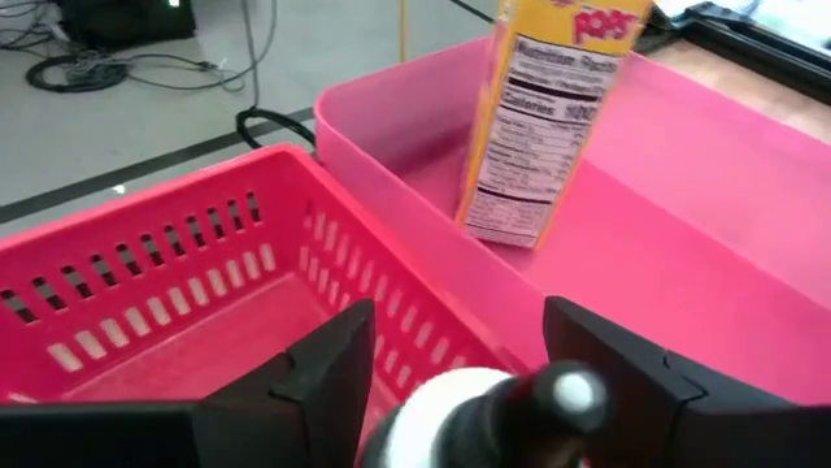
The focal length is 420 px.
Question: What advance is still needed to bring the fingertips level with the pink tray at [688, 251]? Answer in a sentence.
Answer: Depth-wise, along the approach, the pink tray at [688, 251] lies in front of the fingers by 0.123 meters.

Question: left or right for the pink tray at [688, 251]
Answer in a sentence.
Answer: To bring the tool in line with the pink tray at [688, 251], nudge it right.

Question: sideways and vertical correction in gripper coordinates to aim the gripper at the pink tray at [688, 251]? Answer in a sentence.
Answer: In the end effector's frame, pointing the fingers straight at the pink tray at [688, 251] calls for a shift of 0.142 meters right and 0.032 meters down.

